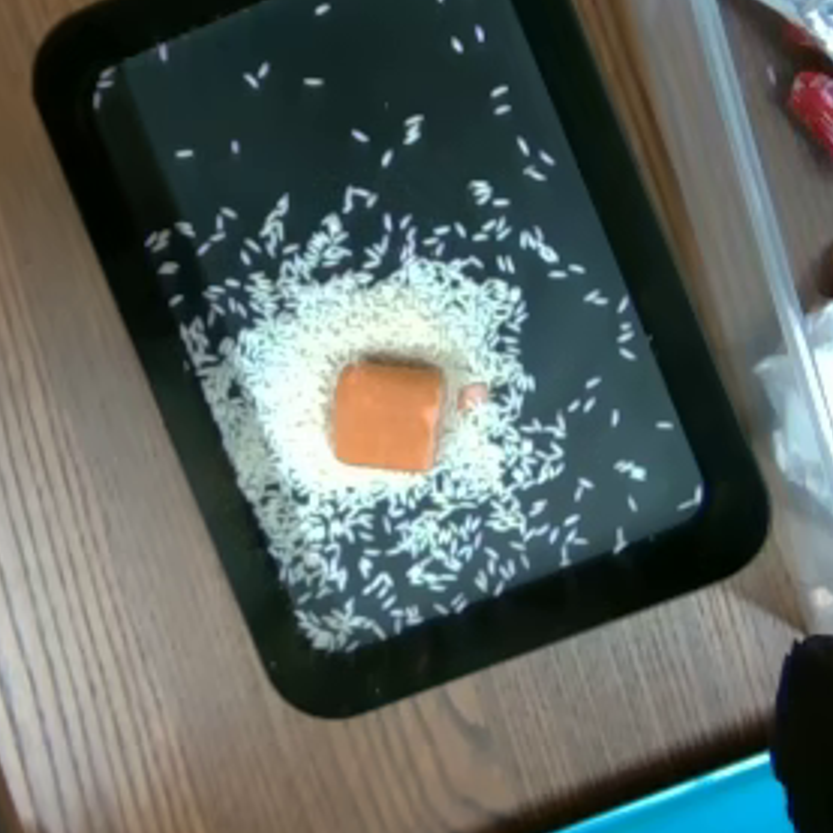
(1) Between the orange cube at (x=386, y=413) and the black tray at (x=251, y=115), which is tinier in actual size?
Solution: the orange cube
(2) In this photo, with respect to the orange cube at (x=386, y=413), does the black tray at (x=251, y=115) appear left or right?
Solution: left
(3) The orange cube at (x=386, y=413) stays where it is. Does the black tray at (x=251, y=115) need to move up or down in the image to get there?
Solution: down
